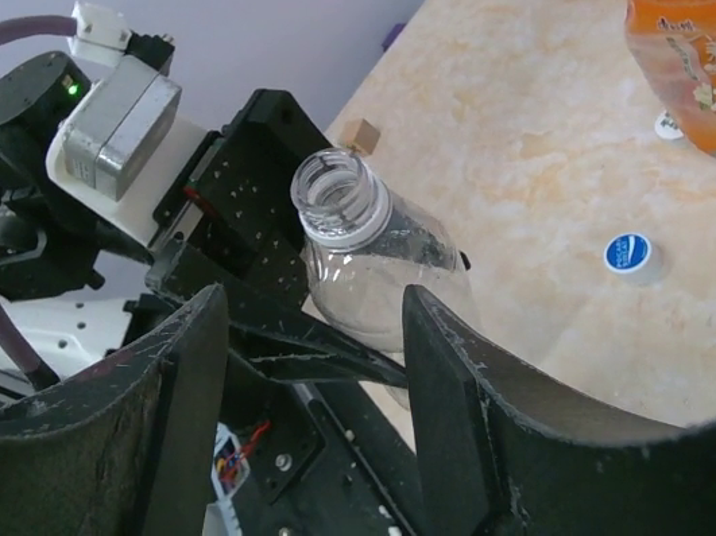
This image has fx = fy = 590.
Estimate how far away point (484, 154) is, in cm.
51.9
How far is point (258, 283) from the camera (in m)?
0.279
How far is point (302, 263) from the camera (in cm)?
30.2
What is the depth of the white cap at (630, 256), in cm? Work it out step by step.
Physical size ≈ 3.4 cm
Edge pixels: (613, 239), (654, 280)
Size in pixels = √((654 − 613)² + (280 − 239)²) = 58 px
Distance = focal length × physical size / size in pixels = 590 × 3.4 / 58 = 34.6 cm
